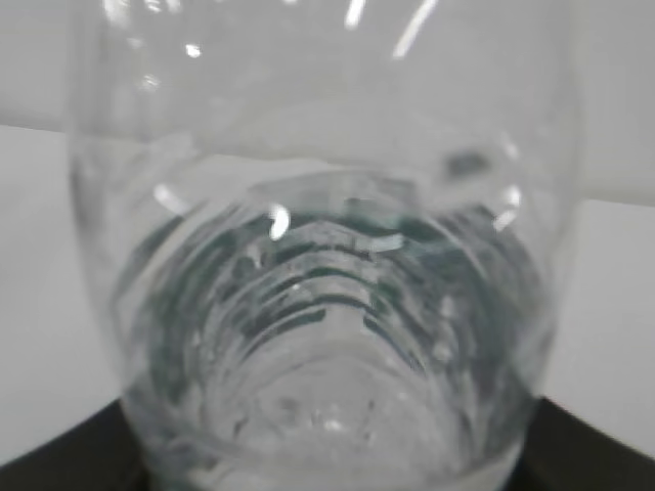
**Question:** Depth comparison between the spot at pixel column 621, row 473 and the spot at pixel column 355, row 131: which is farther?
**Answer:** The spot at pixel column 355, row 131

**Question:** Which sits closer to the camera, the spot at pixel column 58, row 39 or the spot at pixel column 608, row 341, in this frame?
**Answer:** The spot at pixel column 608, row 341

**Question:** What's nearer the camera in this picture, the spot at pixel column 197, row 125 or the spot at pixel column 637, row 361?
**Answer:** The spot at pixel column 637, row 361

**Question:** does the spot at pixel column 580, row 297 sit further than 60 cm away from the lens
**Answer:** No

